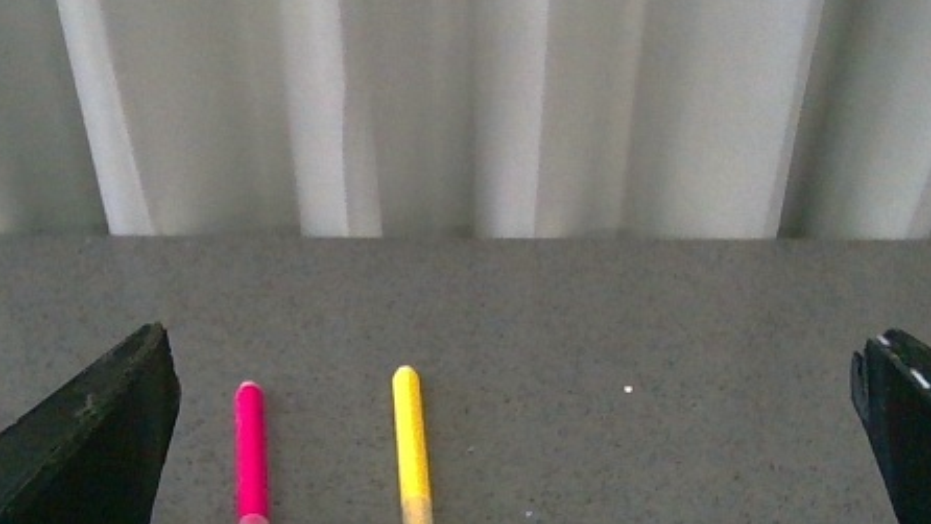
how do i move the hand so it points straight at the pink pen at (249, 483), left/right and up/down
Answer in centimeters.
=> 10.7 cm to the left, then 29.3 cm down.
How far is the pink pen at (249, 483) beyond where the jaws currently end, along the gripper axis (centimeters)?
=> 21.8 cm.
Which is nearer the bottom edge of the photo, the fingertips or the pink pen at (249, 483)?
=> The pink pen at (249, 483).
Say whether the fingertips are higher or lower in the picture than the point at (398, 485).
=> Higher.
